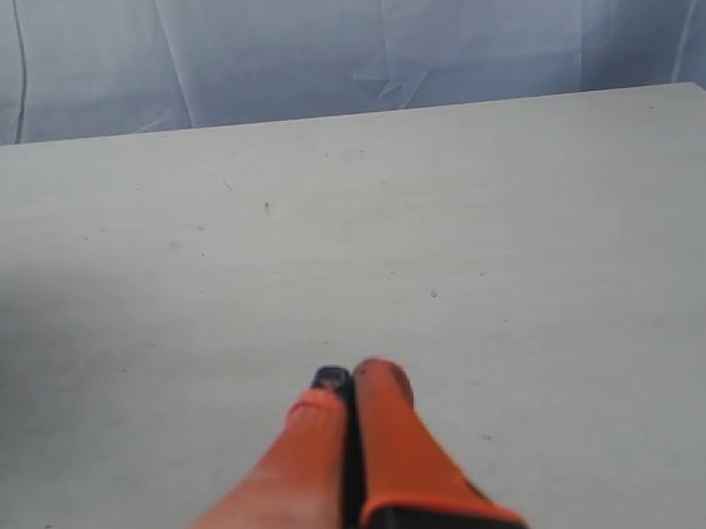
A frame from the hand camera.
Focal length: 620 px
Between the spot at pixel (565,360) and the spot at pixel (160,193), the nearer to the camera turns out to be the spot at pixel (565,360).
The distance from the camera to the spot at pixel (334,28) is 69.7 centimeters.
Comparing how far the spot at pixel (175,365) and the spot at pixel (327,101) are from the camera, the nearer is the spot at pixel (175,365).
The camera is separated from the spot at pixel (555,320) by 39.2 centimeters.
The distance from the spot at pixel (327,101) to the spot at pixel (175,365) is 45.3 centimeters.
